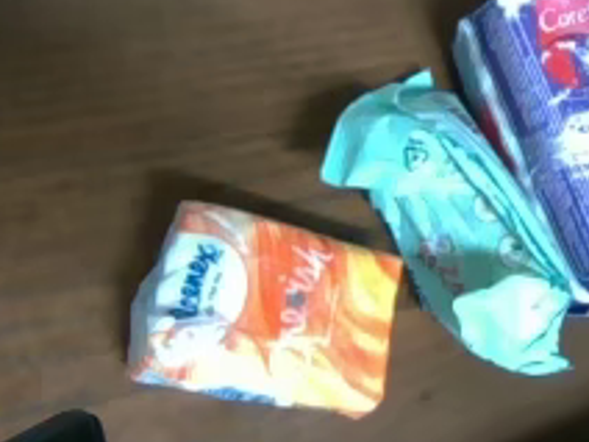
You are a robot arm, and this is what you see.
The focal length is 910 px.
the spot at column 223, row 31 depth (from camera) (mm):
343
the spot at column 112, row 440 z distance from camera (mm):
296
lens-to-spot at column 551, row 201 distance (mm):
315
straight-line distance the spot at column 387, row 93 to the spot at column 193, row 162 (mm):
70
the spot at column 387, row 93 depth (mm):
313
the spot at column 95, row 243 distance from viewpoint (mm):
311
